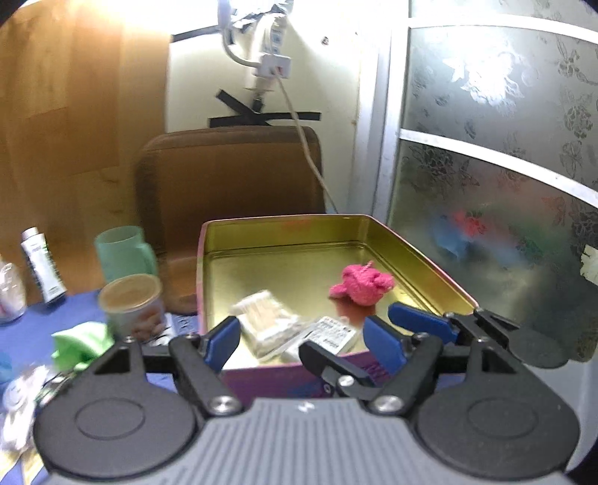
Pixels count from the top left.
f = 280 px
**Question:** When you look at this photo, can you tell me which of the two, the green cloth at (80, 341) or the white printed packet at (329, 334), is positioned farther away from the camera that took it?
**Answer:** the white printed packet

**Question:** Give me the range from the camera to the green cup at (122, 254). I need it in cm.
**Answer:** 33.8 centimetres

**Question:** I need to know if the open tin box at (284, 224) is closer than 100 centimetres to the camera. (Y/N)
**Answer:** Y

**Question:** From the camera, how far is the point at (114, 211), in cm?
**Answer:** 39.8 centimetres

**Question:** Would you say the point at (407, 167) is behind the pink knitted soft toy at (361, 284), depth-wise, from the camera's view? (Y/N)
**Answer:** Y

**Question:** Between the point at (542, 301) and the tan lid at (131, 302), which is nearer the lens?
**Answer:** the tan lid at (131, 302)

